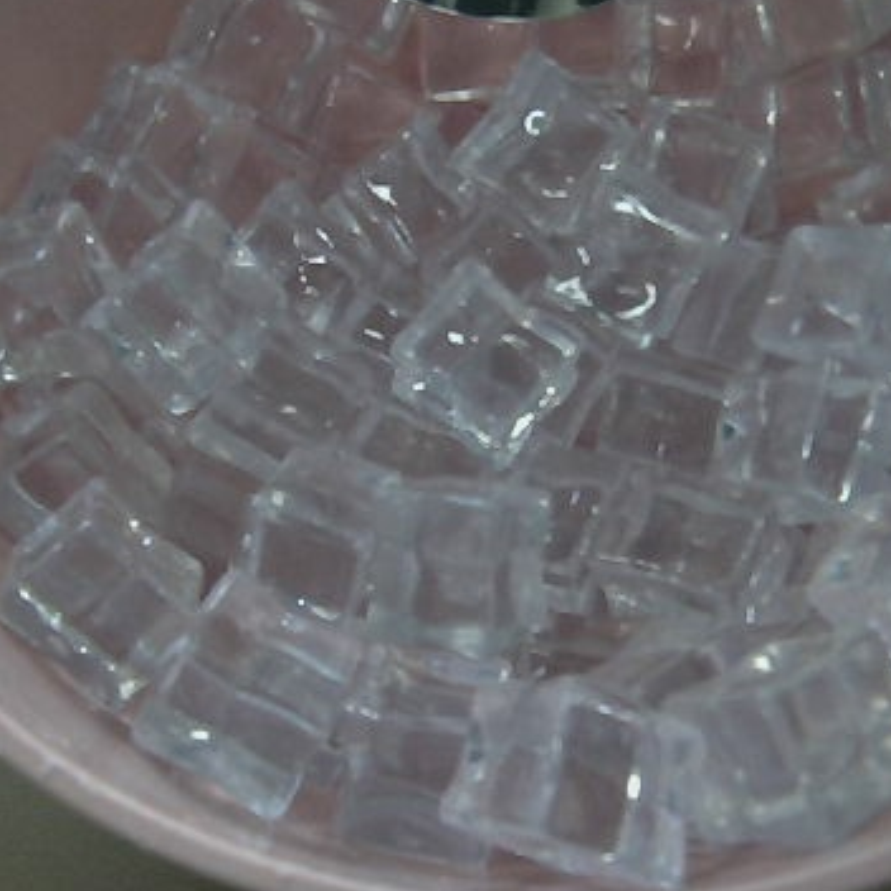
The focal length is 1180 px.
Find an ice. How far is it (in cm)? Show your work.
Pixel: (97, 591)
Opposite edges: (33, 533), (162, 647)
Span in the image = √((162 − 33)² + (647 − 533)²) = 172 px
True span ≈ 2.6 cm
Depth = focal length × true span / span in the image = 1180 × 2.6 / 172 = 17.8 cm
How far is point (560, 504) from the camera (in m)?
0.19
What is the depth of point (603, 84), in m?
0.22
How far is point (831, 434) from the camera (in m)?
0.18
